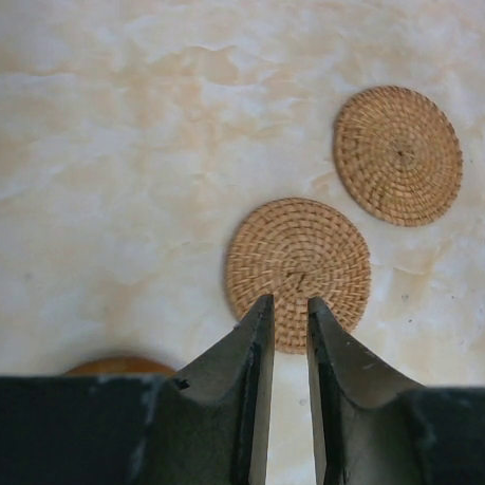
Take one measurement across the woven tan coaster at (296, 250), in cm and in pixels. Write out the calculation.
Real size ~ 9.7 cm
Edge pixels: (298, 199), (298, 352)
Size in the image = 352 - 199 = 153 px
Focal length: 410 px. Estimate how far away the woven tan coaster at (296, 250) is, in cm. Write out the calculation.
Depth = focal length * real size / size in the image = 410 * 9.7 / 153 = 26.0 cm
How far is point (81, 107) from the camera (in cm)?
24.0
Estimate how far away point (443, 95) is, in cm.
32.5
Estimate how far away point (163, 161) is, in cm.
24.9
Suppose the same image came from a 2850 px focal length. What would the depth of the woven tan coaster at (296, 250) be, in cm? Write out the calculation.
Depth = focal length * real size / size in the image = 2850 * 9.7 / 153 = 180.7 cm
